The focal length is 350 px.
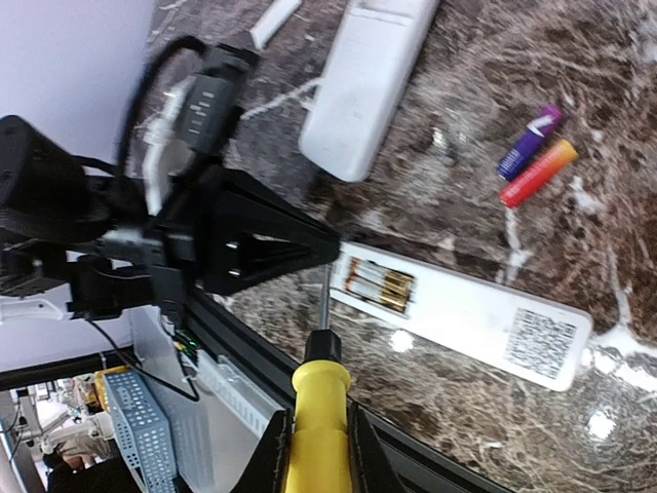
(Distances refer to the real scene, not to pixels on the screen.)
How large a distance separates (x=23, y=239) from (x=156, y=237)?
0.372 feet

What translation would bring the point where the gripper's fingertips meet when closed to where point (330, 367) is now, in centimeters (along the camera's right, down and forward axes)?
(0.3, -1.5, 1.0)

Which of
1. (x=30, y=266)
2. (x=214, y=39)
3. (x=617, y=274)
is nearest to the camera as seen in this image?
(x=617, y=274)

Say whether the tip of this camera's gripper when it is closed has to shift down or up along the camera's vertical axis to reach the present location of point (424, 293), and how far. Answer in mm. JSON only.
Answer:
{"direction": "up", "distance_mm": 27}

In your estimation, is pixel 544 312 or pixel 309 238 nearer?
pixel 544 312

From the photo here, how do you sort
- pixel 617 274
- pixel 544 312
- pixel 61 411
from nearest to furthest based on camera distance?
1. pixel 617 274
2. pixel 544 312
3. pixel 61 411

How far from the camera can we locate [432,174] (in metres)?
0.183

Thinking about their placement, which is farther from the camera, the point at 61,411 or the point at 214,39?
the point at 61,411

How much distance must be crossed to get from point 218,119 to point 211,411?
15.52 inches

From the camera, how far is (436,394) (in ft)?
0.630

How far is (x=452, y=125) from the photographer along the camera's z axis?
0.560 feet

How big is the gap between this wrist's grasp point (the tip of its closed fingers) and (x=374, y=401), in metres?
0.150

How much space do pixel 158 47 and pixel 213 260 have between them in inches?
18.38

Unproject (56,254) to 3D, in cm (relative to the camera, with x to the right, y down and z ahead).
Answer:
(-19.3, 0.5, 20.9)

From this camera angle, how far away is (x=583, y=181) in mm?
126

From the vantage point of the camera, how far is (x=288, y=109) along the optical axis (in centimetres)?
25.9

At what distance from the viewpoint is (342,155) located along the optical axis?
0.204 m

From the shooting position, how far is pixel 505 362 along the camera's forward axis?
158mm

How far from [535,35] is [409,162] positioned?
0.101 metres

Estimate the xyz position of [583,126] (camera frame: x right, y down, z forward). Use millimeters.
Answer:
(121, -55, 122)

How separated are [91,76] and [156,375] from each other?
566mm

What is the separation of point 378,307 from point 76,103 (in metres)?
0.618

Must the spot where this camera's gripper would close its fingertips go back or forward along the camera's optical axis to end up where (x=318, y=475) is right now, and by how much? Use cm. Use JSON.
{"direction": "back", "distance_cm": 3.4}

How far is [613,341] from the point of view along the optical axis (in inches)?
4.71

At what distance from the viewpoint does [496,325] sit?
16.1 centimetres

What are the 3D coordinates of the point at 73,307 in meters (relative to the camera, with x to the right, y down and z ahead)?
(-0.312, 0.077, 0.368)

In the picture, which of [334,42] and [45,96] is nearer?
[334,42]
